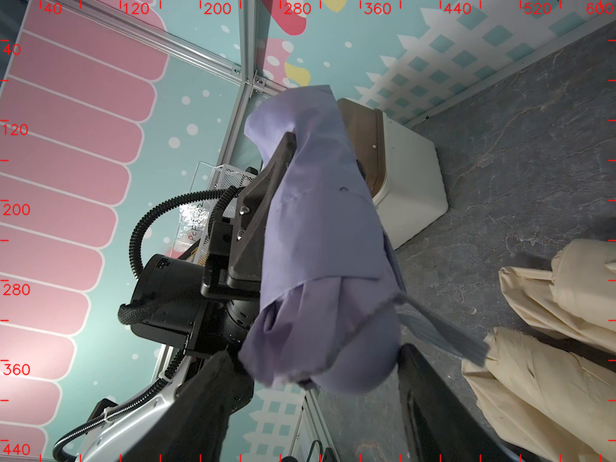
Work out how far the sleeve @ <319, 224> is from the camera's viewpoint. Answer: About 10.5 cm.
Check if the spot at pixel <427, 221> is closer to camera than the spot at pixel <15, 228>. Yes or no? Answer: Yes
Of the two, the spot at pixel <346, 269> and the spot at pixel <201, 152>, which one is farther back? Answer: Looks like the spot at pixel <201, 152>.
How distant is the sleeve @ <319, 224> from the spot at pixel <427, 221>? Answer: Just about 41.2 cm.
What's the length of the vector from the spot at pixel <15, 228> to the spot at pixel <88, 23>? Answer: Around 49.5 cm, point to point.
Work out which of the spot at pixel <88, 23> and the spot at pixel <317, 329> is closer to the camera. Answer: I'd say the spot at pixel <317, 329>.
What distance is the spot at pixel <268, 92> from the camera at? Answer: It's about 71.3 cm away.
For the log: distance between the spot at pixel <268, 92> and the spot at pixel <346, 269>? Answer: About 73.2 cm, straight-line.
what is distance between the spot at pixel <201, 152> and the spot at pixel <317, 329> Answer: Just about 71.8 cm.
